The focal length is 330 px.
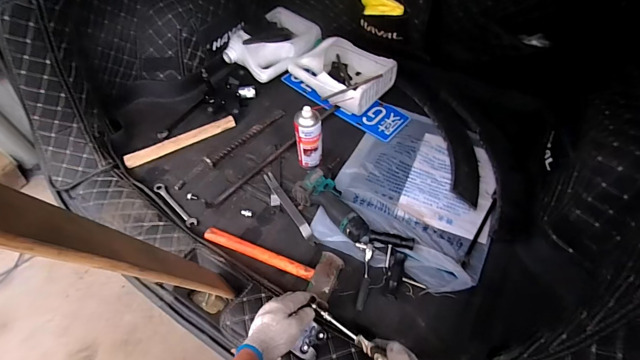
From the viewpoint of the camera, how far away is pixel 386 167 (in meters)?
0.874

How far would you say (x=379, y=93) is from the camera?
39.93 inches

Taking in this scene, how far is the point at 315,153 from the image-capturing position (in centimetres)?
83.5

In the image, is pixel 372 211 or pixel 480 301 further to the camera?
pixel 372 211

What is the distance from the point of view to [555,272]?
25.65 inches

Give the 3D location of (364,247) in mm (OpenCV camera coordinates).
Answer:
(99, 151, 728)

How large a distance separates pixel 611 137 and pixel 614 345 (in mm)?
434

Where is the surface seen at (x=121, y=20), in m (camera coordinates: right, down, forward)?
(-0.542, -0.435, 0.890)

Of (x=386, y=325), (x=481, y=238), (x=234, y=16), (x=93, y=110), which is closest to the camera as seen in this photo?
(x=386, y=325)

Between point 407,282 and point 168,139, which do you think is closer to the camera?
point 407,282

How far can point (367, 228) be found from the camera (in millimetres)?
749

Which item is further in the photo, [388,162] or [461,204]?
[388,162]

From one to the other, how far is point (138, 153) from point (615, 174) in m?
1.086

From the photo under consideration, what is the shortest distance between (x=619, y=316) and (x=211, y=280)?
0.580 meters

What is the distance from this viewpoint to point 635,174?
552 mm

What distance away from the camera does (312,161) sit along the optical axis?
0.846 m

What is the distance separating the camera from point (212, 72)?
1.084m

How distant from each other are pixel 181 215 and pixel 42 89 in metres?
0.401

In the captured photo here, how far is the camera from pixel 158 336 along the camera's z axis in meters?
1.363

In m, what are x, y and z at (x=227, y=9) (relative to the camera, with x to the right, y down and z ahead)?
(-0.300, -0.551, 1.056)

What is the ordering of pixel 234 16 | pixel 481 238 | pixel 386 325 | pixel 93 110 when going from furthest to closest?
pixel 234 16 → pixel 93 110 → pixel 481 238 → pixel 386 325

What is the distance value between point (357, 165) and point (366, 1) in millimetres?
426

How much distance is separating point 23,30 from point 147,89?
364 millimetres
